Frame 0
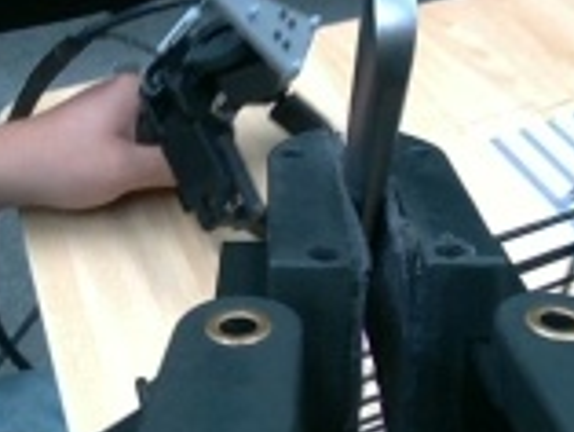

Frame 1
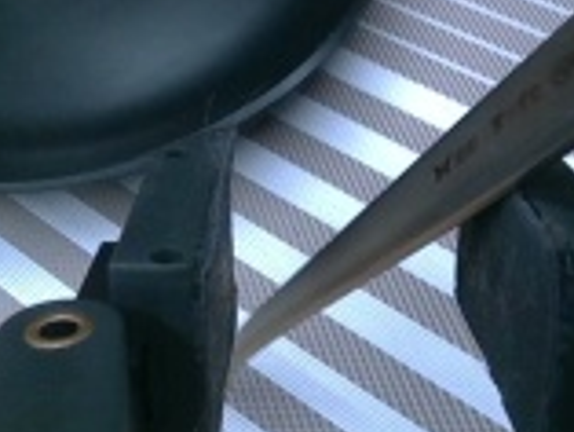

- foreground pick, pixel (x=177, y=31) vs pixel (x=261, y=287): pixel (x=261, y=287)
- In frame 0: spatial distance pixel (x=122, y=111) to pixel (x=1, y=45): 134.4 cm
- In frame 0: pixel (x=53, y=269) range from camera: 44.7 cm
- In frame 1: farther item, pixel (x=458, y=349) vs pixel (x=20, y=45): pixel (x=20, y=45)
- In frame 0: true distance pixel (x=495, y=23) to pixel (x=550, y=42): 4.6 cm
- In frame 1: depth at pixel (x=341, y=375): 20.9 cm
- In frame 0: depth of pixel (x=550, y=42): 60.7 cm
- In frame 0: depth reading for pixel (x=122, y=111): 44.6 cm
